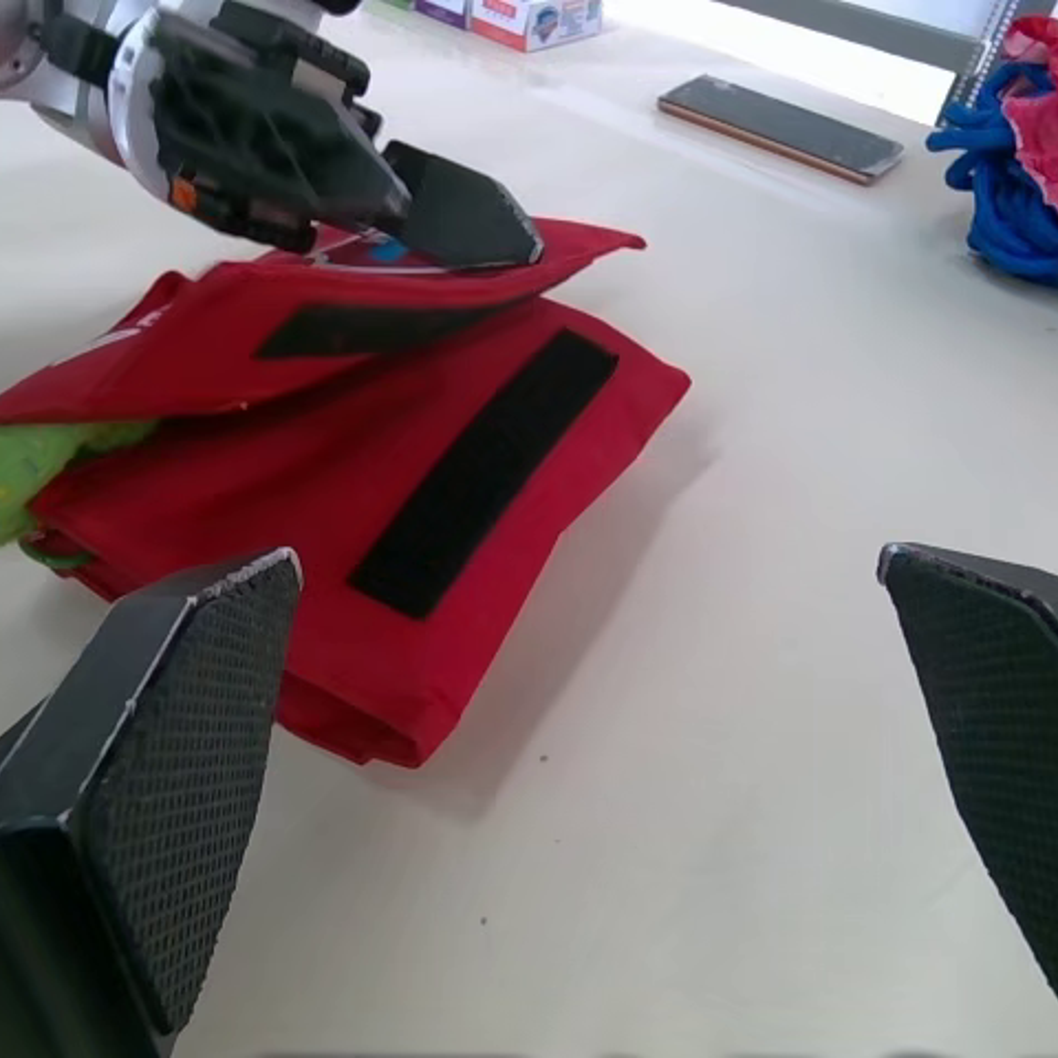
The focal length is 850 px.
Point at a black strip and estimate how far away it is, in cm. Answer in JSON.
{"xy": [424, 549], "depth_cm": 22.4}
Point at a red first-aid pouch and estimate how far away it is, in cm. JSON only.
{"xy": [415, 439], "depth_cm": 24.7}
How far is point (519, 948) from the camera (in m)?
0.20
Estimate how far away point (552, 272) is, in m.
0.24
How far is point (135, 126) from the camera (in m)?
0.24
